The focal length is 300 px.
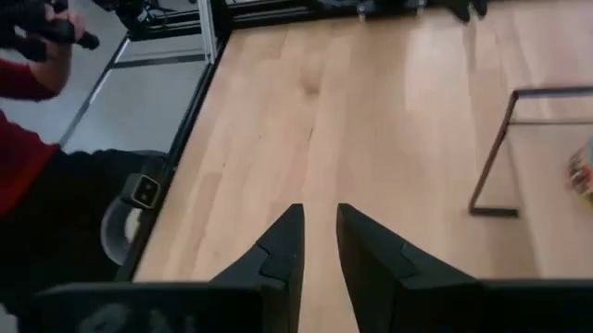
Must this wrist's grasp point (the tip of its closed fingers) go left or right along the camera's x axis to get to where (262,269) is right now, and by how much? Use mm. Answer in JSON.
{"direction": "left", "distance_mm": 17}

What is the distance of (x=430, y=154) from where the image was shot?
0.421m

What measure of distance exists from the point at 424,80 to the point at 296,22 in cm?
31.0

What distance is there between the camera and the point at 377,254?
67 mm

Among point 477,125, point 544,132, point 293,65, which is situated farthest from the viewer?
point 293,65

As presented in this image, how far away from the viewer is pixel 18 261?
58.8cm

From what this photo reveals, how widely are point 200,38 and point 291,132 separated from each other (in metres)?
0.382

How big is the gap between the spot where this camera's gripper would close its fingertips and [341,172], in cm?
33.8

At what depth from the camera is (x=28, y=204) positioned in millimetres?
660

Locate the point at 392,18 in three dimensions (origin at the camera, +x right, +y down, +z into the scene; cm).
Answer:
(18.6, -28.5, 57.3)

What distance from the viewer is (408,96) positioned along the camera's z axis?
0.478 m

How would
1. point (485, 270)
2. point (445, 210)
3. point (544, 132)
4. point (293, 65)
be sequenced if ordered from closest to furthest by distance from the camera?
point (544, 132), point (485, 270), point (445, 210), point (293, 65)

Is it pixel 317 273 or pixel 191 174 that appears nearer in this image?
pixel 317 273

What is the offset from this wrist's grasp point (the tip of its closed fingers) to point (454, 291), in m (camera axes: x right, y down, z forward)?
(0.011, -0.001, -0.068)

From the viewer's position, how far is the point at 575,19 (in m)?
0.468

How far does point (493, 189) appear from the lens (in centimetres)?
37.8

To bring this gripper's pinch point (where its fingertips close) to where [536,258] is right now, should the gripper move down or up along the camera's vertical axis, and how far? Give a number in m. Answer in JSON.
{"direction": "down", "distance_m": 0.047}

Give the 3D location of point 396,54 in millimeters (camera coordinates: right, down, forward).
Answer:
(177, -198, 527)

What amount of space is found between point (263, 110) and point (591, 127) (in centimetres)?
42.8

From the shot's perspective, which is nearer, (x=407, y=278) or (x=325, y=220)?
(x=407, y=278)

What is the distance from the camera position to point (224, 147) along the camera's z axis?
52.3 centimetres

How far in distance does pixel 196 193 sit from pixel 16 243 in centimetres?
44.8

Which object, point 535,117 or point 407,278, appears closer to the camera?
point 407,278

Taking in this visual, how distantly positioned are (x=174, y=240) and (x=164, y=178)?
0.374 feet

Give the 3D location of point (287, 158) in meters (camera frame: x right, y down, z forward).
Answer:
(-0.013, -0.012, 0.478)

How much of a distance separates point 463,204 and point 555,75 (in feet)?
0.821

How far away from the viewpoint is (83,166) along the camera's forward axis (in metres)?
0.682
